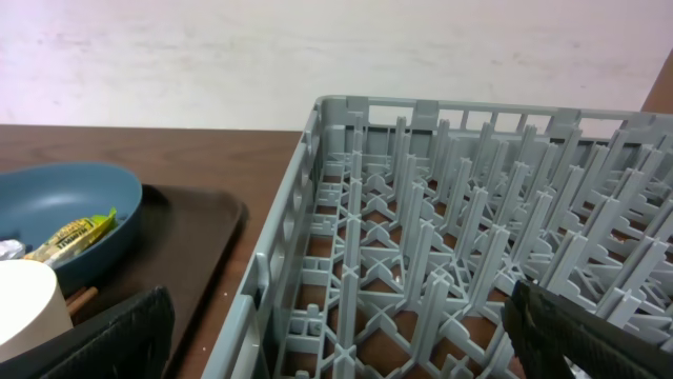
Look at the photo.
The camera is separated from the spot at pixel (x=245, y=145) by 21.6 in.
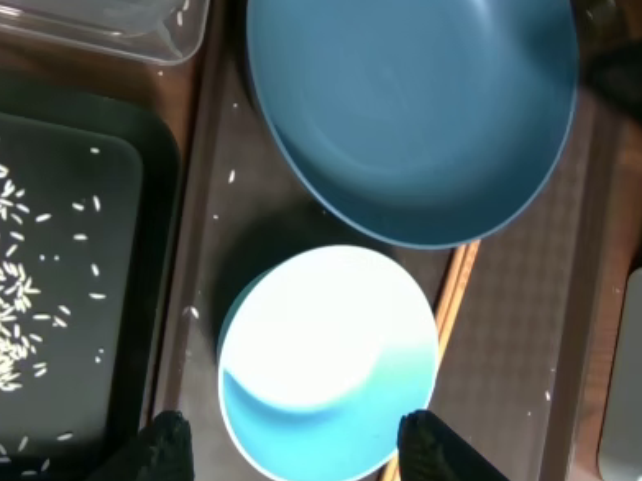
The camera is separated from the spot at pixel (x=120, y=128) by 9.6 in.
